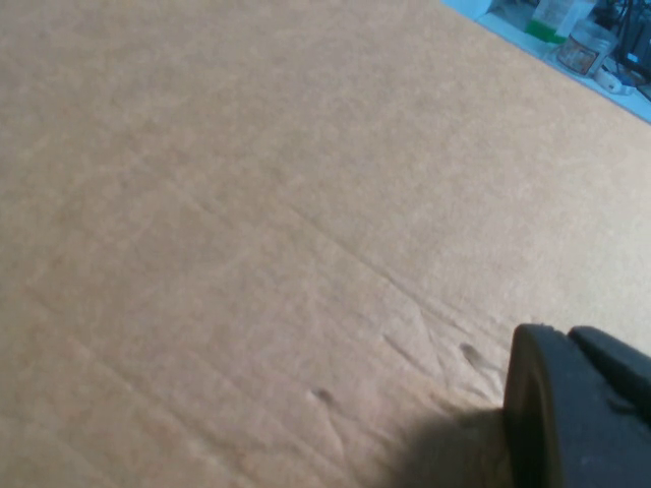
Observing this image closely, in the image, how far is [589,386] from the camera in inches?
3.73

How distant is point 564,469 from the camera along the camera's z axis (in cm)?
7.4

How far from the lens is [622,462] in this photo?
3.01 inches

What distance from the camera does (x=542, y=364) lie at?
101mm

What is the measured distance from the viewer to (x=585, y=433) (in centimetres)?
8.3

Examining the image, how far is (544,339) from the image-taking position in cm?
11.4

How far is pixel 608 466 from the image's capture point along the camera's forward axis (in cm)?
7.5

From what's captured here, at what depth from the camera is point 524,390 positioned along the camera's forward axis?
0.11 meters
